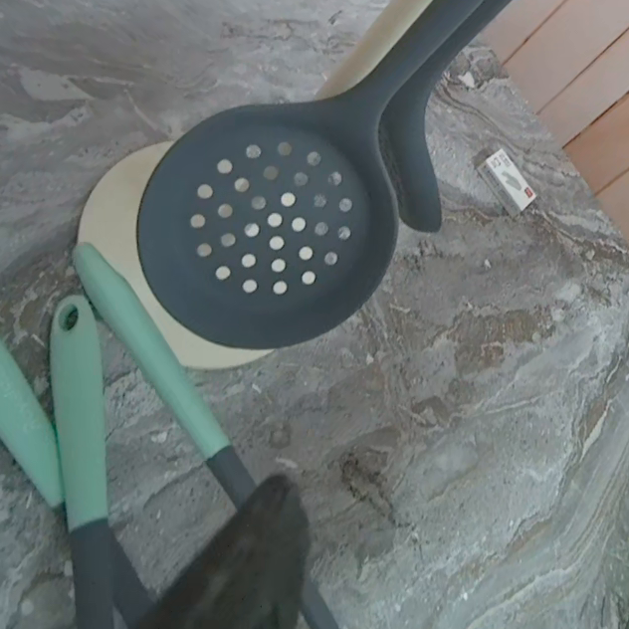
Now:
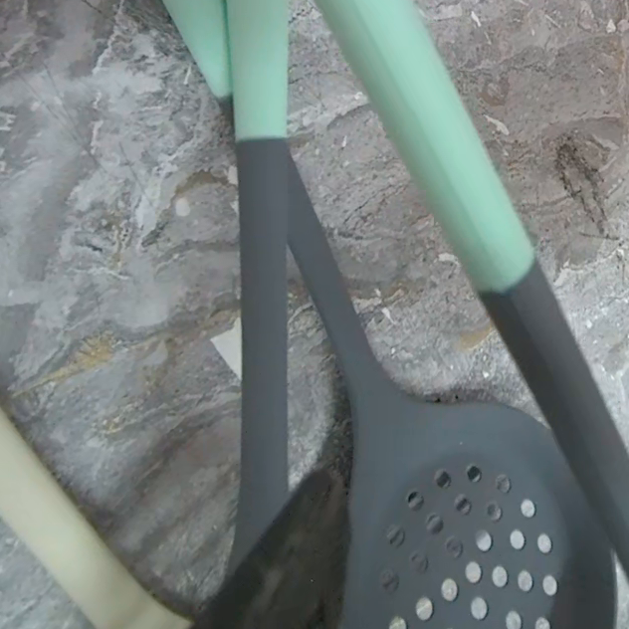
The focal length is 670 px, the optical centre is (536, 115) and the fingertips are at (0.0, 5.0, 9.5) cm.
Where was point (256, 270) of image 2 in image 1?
out of view
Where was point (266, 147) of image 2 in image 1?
[93, 532]
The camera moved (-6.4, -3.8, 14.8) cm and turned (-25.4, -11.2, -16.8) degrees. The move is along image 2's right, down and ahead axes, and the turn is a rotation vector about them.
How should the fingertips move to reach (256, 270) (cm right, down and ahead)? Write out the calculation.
Match in image 1: out of view, so can't triangulate
Depth ~ 20.5 cm
Right of the camera ~ -8.6 cm
Down from the camera ~ 4.4 cm
Offset = (right, down, depth) - fingertips = (-8.6, 4.4, 20.5) - (0.0, 5.0, 9.5) = (-8.6, -0.6, 11.0) cm
Would the fingertips close on that exact spot? no
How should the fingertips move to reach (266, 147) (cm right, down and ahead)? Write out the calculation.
Match in image 1: (93, 532)
Lens distortion: small, but non-square pixels can throw off triangulation
Depth ~ 21.2 cm
Right of the camera = (x - centre x) * depth / focal length = (266 - 536) * 21.2 / 670 = -8.5 cm
Down from the camera = (y - centre y) * depth / focal length = (147 - 115) * 21.2 / 670 = 1.0 cm
Offset = (right, down, depth) - fingertips = (-8.5, 1.0, 21.2) - (0.0, 5.0, 9.5) = (-8.5, -4.0, 11.7) cm
Would the fingertips close on that exact spot? no
